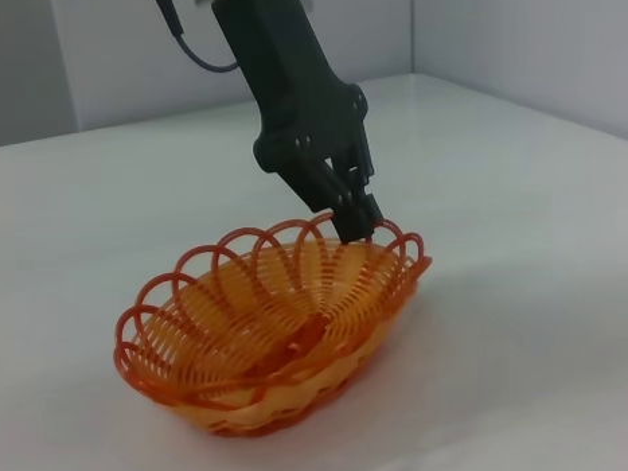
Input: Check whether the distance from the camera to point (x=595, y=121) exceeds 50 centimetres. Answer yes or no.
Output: yes
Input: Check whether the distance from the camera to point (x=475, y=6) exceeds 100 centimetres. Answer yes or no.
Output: no
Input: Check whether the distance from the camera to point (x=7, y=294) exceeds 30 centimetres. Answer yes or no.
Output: yes
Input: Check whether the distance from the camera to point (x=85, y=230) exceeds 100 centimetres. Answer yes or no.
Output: no
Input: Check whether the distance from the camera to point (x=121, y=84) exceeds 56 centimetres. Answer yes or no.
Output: yes
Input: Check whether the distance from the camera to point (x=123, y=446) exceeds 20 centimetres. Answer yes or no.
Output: yes
